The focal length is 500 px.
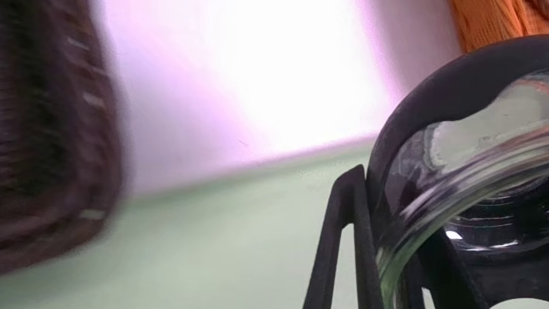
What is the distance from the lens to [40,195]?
26.4 cm

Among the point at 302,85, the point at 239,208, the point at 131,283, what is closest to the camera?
the point at 131,283

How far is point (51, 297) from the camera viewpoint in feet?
0.871

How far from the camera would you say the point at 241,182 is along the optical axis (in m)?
0.299

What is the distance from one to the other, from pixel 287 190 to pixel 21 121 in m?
0.146

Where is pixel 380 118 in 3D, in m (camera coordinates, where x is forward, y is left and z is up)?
(0.327, -0.071, 0.024)

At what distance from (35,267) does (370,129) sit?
8.21 inches

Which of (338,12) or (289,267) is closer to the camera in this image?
(289,267)

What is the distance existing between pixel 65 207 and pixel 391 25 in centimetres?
24.2

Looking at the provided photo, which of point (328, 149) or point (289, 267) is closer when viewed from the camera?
point (289, 267)

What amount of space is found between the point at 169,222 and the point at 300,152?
0.089 m

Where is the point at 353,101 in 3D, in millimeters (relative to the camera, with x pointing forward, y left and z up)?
(328, -52, 35)

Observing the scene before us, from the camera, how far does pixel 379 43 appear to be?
0.345 metres

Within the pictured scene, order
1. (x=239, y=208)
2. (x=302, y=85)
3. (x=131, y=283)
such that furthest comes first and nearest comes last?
(x=302, y=85) > (x=239, y=208) > (x=131, y=283)

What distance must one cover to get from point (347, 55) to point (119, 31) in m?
0.142

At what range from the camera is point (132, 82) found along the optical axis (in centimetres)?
30.6

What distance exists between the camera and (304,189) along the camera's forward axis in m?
0.305

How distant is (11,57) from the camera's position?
0.281 meters

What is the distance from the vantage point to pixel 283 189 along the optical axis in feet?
0.992

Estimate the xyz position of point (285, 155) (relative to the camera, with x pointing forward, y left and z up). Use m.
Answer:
(0.308, -0.008, -0.001)

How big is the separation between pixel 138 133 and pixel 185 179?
37 millimetres

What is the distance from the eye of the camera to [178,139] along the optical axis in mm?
300
